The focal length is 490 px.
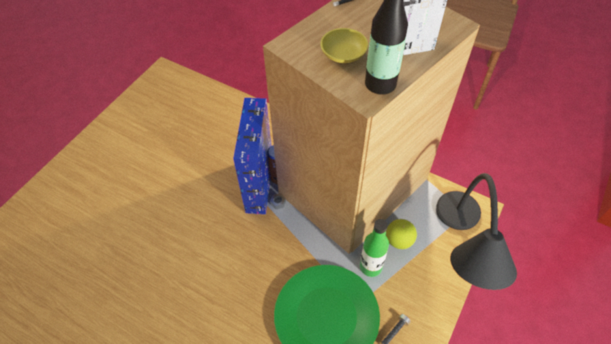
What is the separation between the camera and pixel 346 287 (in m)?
1.27

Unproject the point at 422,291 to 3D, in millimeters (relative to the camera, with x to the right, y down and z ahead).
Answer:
(302, 307, 1272)

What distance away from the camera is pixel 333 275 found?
4.212 ft

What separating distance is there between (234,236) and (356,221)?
37.0 cm

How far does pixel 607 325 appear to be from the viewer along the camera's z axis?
2147mm

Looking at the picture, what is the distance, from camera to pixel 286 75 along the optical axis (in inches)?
39.04

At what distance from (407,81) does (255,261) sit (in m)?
0.66

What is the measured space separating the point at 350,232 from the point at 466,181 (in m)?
1.53

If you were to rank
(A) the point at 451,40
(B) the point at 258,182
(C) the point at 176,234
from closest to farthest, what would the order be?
(A) the point at 451,40 < (B) the point at 258,182 < (C) the point at 176,234

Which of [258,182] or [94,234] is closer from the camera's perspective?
[258,182]

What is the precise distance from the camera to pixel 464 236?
1359 millimetres

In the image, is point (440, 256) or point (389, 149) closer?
point (389, 149)

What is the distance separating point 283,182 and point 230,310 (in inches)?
14.41

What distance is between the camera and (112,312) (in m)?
1.25

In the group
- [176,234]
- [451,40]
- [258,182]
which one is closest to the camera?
[451,40]

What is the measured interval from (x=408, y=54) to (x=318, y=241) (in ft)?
1.95

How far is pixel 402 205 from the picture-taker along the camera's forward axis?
4.647 ft

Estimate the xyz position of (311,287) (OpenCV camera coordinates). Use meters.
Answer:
(0.015, 0.299, 1.273)

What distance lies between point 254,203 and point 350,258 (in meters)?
0.30

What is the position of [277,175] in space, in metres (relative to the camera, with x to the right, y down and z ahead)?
(-0.076, 0.008, 1.359)

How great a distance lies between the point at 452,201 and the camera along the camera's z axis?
4.601 feet

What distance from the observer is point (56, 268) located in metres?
1.32
